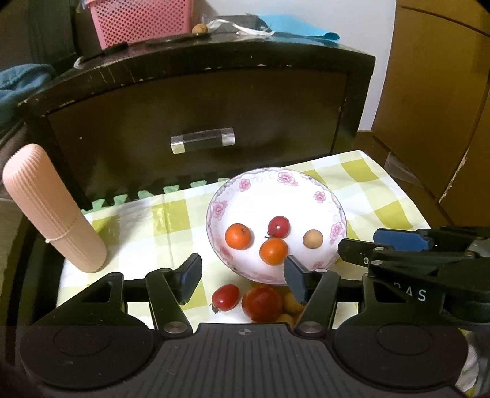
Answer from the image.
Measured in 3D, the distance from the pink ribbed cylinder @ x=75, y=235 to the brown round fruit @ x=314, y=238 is 11.1 in.
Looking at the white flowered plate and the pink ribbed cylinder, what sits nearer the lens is the pink ribbed cylinder.
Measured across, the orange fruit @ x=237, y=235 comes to 1.2 in.
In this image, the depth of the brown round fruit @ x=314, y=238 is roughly 10.6 in.
